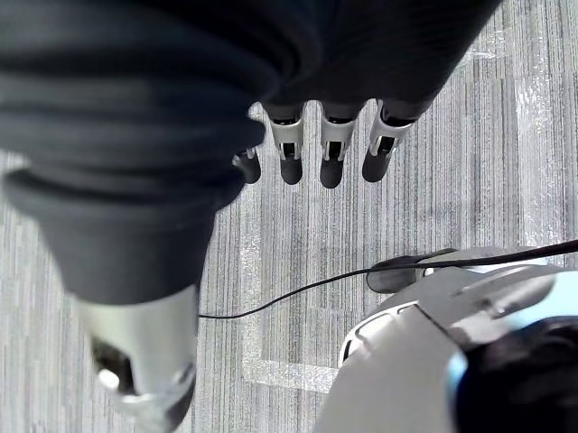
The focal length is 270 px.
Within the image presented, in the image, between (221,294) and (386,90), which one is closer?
(386,90)

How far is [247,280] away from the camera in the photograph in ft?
2.05

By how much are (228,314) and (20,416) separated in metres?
0.86

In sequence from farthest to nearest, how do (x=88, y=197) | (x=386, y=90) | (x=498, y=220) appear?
(x=498, y=220)
(x=386, y=90)
(x=88, y=197)

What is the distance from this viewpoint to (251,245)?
2.053 feet

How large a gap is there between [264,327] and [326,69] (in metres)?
0.60

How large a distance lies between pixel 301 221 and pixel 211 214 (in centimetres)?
53.7

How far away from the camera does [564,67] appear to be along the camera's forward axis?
503 millimetres

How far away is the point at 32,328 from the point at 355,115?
3.733ft

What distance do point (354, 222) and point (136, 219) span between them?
1.799 feet

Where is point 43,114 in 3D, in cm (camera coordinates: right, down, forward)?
(-4.1, -1.9, 4.6)

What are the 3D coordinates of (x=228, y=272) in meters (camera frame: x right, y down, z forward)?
(-0.129, 0.109, 0.639)

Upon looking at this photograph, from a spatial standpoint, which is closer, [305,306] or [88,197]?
[88,197]

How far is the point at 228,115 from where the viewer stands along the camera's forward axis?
0.06 metres

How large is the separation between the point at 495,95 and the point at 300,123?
62.2 centimetres

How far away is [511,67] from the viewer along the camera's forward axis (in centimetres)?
53.2

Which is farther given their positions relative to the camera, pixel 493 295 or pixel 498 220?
pixel 498 220

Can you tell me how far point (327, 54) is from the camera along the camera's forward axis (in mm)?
68

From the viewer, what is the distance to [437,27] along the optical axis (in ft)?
0.21

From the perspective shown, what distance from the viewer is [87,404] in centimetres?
74.6

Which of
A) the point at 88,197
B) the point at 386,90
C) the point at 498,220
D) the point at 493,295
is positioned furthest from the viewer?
the point at 498,220

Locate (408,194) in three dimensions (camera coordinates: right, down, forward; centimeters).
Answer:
(25.8, -6.7, 56.2)

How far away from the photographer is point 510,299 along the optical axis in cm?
11.9
